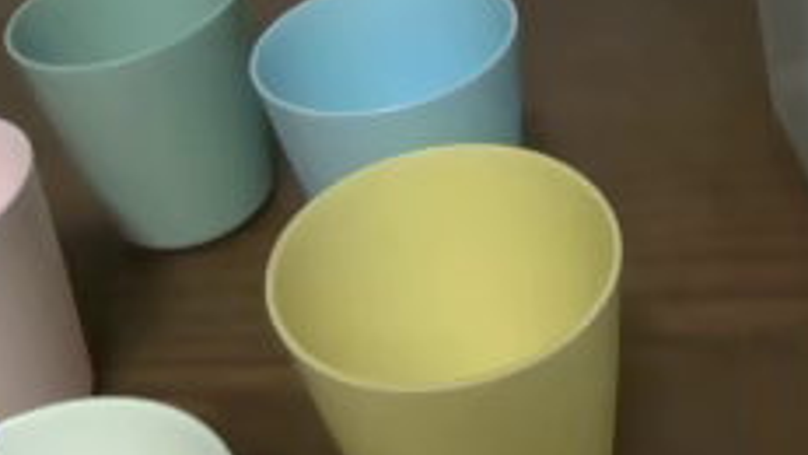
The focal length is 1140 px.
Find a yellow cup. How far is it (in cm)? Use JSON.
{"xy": [445, 267], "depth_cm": 28.5}
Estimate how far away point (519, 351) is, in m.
0.291
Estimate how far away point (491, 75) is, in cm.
31.2
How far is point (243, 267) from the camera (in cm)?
37.7
